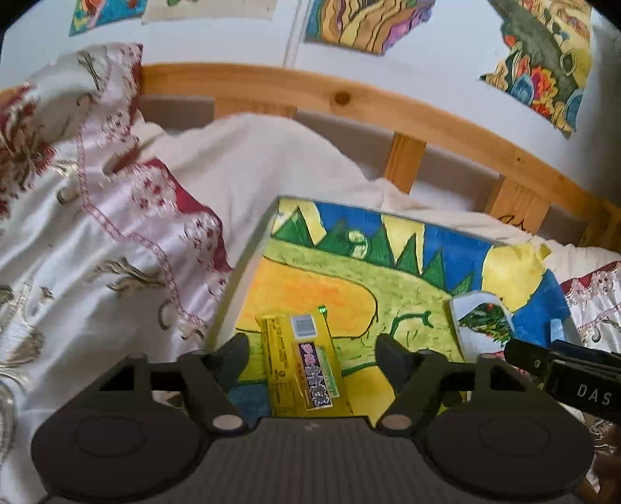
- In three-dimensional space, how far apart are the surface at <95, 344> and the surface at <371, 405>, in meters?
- 0.188 m
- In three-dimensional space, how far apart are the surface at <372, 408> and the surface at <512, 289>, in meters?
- 0.245 m
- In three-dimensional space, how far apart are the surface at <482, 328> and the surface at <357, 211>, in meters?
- 0.183 m
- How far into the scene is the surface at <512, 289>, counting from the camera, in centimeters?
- 29.4 cm
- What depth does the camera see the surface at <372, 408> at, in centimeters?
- 18.4 cm
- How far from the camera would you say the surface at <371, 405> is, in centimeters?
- 18.5 cm
